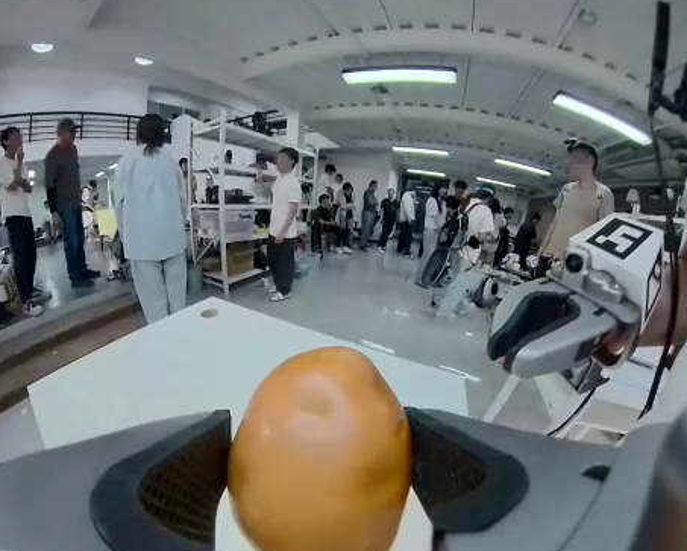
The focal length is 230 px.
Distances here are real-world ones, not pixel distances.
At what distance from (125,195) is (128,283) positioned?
1525mm

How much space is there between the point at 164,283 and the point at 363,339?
1.70 meters

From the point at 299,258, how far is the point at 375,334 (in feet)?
6.63

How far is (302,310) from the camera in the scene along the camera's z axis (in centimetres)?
247.6

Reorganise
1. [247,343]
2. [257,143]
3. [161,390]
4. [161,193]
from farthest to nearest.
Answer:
[257,143] > [161,193] > [247,343] > [161,390]

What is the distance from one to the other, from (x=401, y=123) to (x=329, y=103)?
137.5 centimetres

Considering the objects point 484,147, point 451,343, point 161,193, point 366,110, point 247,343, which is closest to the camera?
point 247,343

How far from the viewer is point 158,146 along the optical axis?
102.9cm

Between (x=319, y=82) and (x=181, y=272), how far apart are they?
338.8 centimetres

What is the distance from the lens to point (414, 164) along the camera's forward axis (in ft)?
19.50

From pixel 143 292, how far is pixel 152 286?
0.265 ft

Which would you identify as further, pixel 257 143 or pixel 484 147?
pixel 484 147

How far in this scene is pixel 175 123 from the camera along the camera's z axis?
578.2cm

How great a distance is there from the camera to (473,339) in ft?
7.52

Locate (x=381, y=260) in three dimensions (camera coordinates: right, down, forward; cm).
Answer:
(83.6, -33.8, 507.2)

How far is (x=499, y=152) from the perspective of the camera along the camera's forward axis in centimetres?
458.6

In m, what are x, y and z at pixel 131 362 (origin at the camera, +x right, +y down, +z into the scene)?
(-0.502, 0.199, 0.388)

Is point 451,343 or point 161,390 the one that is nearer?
point 161,390

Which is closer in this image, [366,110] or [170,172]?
[170,172]

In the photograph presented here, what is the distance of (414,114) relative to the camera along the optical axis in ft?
11.46

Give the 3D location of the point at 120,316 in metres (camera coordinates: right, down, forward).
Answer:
(-2.047, 0.341, 1.532)

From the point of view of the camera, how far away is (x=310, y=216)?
3922mm

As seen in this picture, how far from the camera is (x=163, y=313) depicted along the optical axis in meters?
1.27
